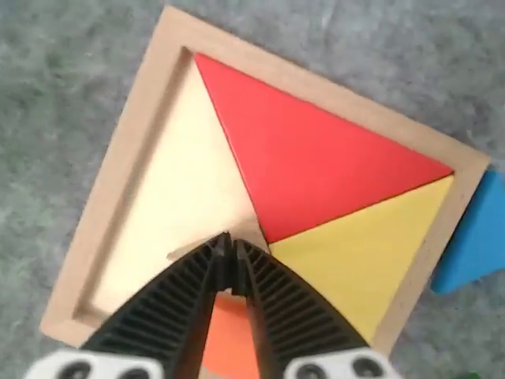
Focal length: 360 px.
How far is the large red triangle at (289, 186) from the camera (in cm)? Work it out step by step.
Actual span ≈ 4.8 cm
Opposite edges: (266, 239), (324, 111)
Apparent span = sqrt((324 - 266)^2 + (239 - 111)^2) = 141 px
Depth = focal length * actual span / apparent span = 360 * 4.8 / 141 = 12.3 cm
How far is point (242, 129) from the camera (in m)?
0.121
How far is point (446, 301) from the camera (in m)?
0.140
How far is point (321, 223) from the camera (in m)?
0.125
